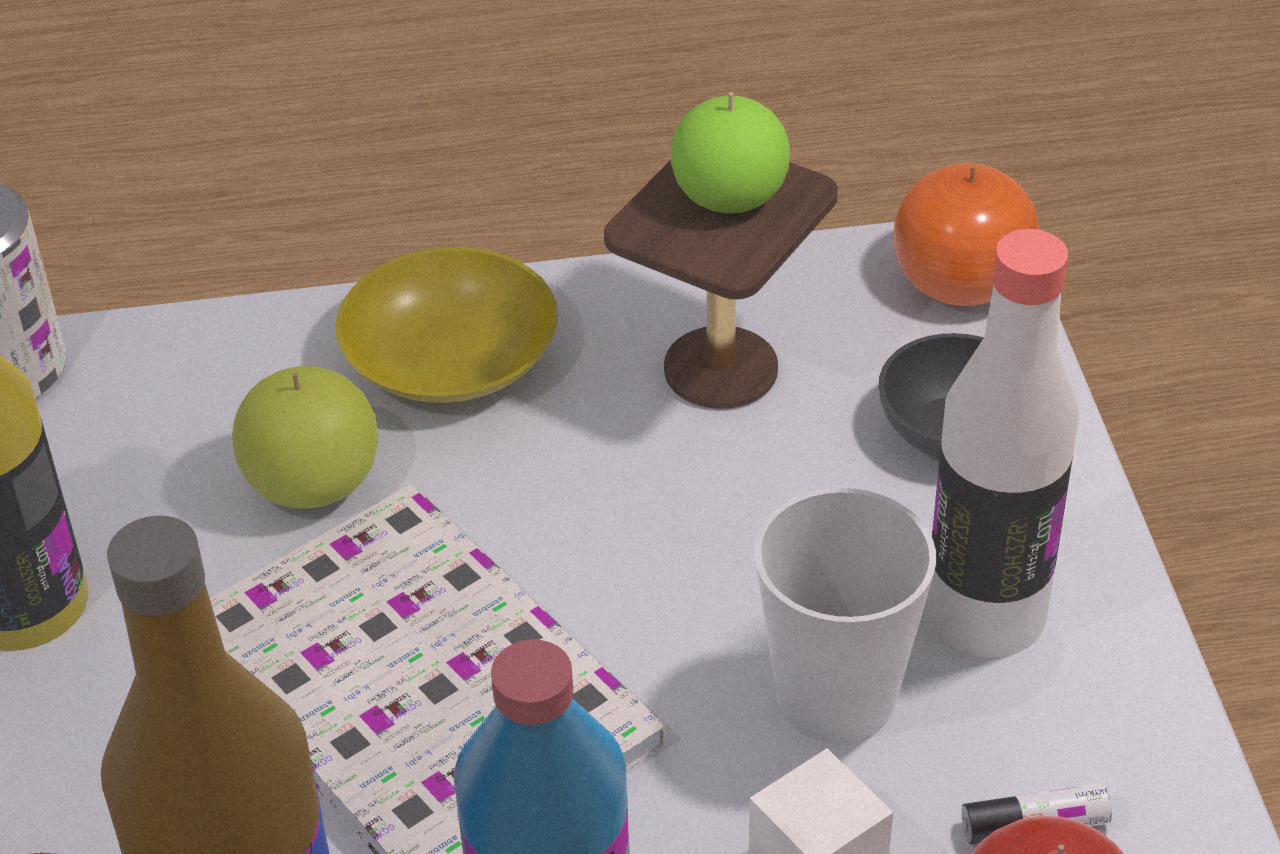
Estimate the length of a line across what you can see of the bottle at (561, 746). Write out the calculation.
True span ≈ 6.0 cm
Endpoints: (463, 746), (619, 746)
Span in pixels = 619 - 463 = 156 px
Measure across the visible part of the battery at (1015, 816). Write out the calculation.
True span ≈ 6.8 cm
Endpoints: (962, 824), (1110, 802)
Span in pixels = √((1110 - 962)² + (824 - 802)²) = 150 px
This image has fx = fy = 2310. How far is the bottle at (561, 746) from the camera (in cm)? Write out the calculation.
Depth = focal length · true span / span in pixels = 2310 · 6.0 / 156 = 88.8 cm
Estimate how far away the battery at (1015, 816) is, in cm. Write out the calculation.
Depth = focal length · true span / span in pixels = 2310 · 6.8 / 150 = 104.7 cm
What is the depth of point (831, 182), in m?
1.20
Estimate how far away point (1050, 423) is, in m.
1.02
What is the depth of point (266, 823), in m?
0.83
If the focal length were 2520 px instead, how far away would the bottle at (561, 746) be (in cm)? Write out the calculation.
Depth = focal length · true span / span in pixels = 2520 · 6.0 / 156 = 96.9 cm
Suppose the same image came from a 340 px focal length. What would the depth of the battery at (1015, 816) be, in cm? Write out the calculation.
Depth = focal length · true span / span in pixels = 340 · 6.8 / 150 = 15.4 cm
